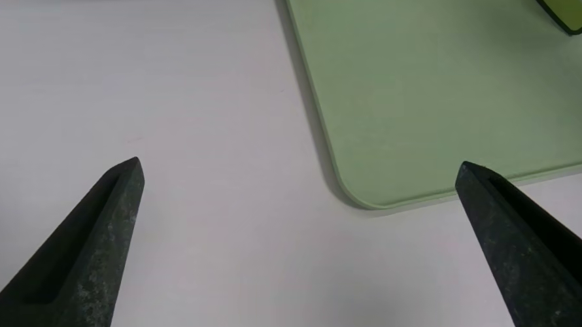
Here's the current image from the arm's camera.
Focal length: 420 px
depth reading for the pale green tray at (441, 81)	39.8 centimeters
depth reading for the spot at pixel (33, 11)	33.4 centimeters
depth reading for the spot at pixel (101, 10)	34.8 centimeters
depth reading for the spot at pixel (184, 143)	32.5 centimeters
